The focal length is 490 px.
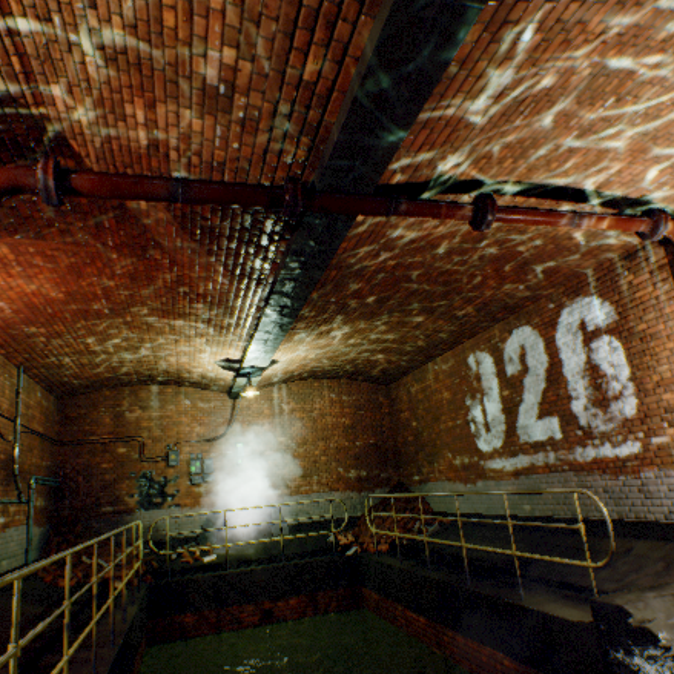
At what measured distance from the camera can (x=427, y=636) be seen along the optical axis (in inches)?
321

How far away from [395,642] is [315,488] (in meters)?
5.03

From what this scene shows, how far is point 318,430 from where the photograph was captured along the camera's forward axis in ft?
47.2

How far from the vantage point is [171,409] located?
13385 millimetres

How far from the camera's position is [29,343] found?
866 cm

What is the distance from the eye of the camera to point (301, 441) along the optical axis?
14129 millimetres

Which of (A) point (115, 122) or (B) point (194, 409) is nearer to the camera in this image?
(A) point (115, 122)

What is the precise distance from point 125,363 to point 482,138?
30.2ft

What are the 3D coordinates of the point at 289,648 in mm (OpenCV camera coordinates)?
(-1050, 6846, 10366)

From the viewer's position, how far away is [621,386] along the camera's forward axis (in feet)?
23.7

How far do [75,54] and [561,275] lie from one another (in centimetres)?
714

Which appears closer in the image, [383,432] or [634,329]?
[634,329]

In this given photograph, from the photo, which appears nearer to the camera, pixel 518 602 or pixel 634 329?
pixel 518 602

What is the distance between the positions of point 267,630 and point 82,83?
1060 centimetres

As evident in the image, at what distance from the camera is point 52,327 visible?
8.36 m

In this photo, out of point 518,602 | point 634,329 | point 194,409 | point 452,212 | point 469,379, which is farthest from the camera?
point 194,409

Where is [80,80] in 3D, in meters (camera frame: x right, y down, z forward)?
(-1.96, -1.94, 3.83)

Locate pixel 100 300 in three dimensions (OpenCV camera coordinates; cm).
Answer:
(-372, -56, 770)

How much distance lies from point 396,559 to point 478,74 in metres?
8.92

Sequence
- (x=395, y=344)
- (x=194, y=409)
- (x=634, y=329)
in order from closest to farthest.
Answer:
(x=634, y=329), (x=395, y=344), (x=194, y=409)

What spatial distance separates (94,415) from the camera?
12.8m

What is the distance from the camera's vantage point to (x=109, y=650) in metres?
5.50

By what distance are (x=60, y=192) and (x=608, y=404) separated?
7524mm
